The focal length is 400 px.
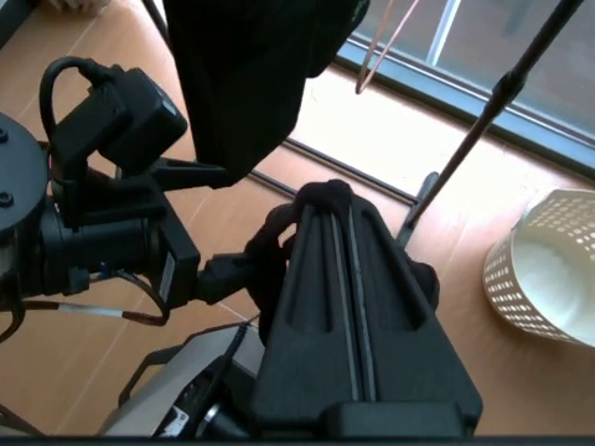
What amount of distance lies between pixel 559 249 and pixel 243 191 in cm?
104.5

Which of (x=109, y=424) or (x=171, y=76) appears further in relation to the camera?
(x=171, y=76)

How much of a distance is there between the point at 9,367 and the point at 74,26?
4.407 ft

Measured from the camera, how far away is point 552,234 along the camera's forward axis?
46.96 inches

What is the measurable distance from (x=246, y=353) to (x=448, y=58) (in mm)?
1139

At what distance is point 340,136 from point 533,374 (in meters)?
0.993

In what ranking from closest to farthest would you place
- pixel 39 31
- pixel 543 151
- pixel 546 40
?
pixel 546 40
pixel 543 151
pixel 39 31

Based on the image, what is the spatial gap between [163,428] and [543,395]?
109.8 cm

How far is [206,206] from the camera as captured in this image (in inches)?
55.60

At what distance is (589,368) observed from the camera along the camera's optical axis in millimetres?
1173

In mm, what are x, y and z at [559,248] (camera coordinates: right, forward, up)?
(819, 1209, -80)

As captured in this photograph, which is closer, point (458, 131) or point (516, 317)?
point (516, 317)

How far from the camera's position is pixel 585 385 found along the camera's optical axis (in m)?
1.165

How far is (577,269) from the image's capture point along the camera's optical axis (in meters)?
1.191

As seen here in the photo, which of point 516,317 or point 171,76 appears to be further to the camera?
point 171,76

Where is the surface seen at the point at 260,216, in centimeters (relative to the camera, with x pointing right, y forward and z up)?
(-12.3, 138.4, 2.2)

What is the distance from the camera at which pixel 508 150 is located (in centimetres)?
134.3

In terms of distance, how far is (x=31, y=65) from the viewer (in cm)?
165.4

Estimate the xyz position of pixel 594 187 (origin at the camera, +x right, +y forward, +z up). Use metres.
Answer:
(0.990, 1.286, 0.118)

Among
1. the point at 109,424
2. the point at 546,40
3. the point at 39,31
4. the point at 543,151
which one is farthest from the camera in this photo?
the point at 39,31

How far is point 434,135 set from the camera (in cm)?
138.8

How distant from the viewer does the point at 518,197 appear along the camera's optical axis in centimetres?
130.5

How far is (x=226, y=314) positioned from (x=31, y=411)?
2.305 ft
